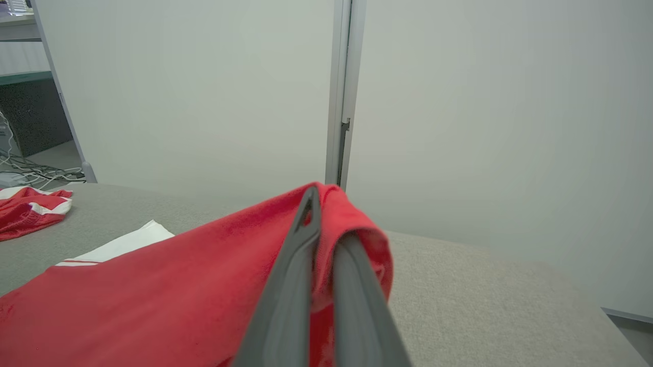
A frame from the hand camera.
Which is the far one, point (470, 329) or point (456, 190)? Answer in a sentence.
My answer is point (456, 190).

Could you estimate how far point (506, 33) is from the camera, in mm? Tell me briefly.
Depth: 484 millimetres.

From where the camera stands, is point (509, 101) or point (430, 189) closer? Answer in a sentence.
The nearer one is point (509, 101).

